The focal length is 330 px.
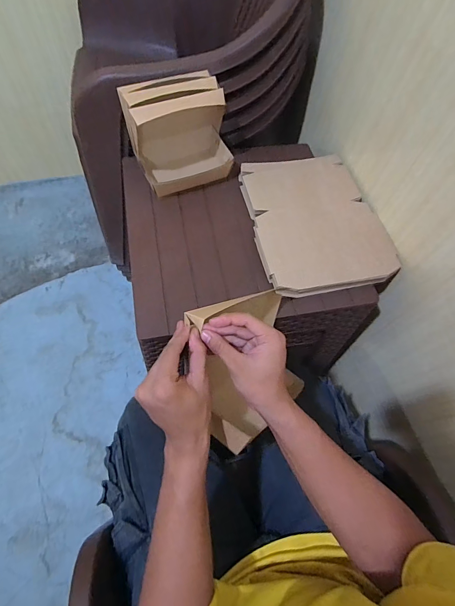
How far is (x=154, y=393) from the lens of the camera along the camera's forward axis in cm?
34.5

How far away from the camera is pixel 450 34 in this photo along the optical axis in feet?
1.543

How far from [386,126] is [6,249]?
1.362 meters

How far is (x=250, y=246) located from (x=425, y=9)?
1.470ft

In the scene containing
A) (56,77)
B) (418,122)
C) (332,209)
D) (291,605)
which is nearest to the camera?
(291,605)

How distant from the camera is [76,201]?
1.438 m

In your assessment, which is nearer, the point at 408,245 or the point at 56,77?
the point at 408,245

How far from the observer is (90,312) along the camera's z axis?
120.7 cm

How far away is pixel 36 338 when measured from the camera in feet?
3.754

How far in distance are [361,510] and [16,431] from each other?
3.354 feet

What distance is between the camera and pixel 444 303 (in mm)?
559

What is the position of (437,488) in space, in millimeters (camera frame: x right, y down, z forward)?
(413, 365, 648)

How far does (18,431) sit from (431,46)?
1323 millimetres

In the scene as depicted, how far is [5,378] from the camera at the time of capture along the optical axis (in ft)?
3.512

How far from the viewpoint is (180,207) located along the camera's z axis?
0.685m

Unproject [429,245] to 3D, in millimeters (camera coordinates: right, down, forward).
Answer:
(350, -100, 570)

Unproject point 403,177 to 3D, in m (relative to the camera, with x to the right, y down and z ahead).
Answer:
(0.322, -0.230, 0.601)

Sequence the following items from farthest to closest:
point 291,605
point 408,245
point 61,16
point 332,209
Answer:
point 61,16 > point 332,209 > point 408,245 > point 291,605

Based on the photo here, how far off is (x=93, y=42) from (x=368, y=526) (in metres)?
1.291

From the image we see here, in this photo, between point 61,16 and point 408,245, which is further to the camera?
point 61,16

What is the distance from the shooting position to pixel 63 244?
1.347m

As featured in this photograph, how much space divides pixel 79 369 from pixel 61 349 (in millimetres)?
101

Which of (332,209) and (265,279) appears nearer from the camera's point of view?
(265,279)
